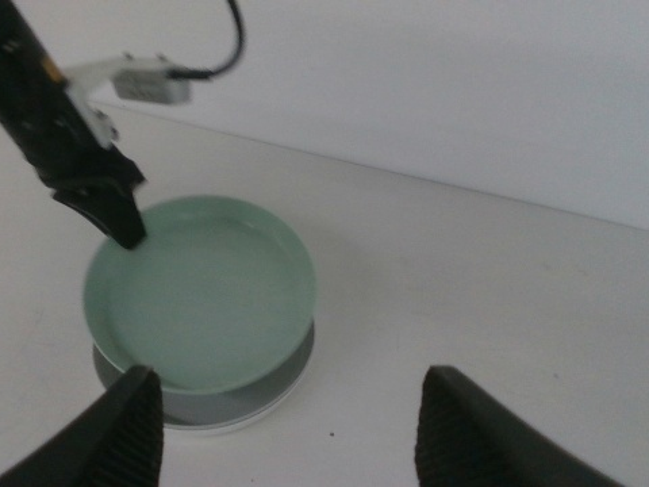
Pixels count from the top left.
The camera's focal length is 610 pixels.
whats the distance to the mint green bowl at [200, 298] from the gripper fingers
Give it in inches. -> 16.2
